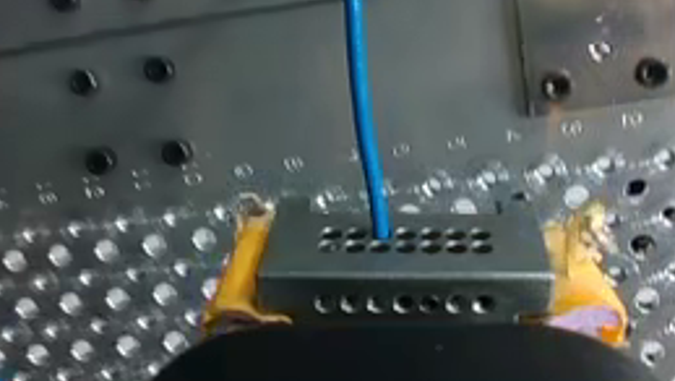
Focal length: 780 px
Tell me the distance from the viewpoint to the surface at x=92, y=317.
0.322 m

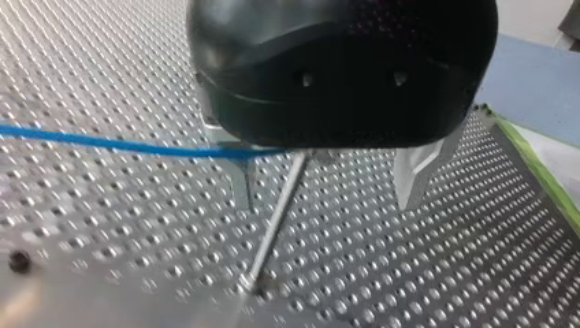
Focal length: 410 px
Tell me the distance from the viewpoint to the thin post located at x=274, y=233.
0.248 m

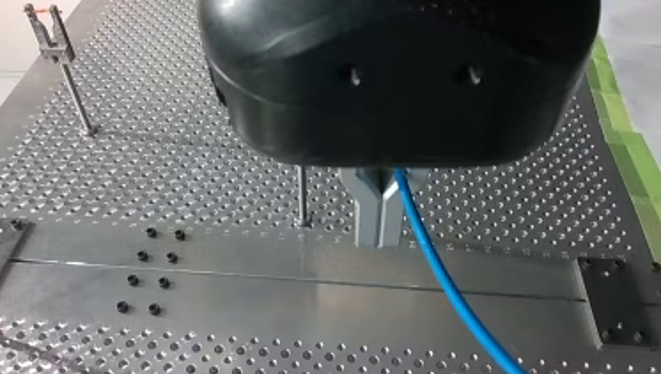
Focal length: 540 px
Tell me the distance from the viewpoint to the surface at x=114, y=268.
0.545 m

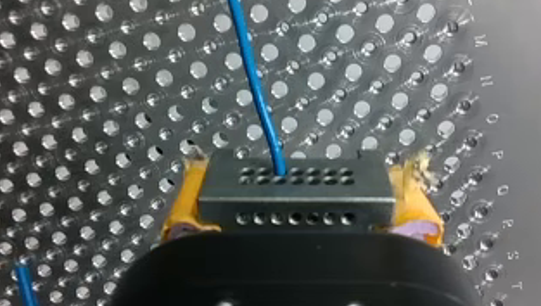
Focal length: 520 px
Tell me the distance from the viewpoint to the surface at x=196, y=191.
0.127 m

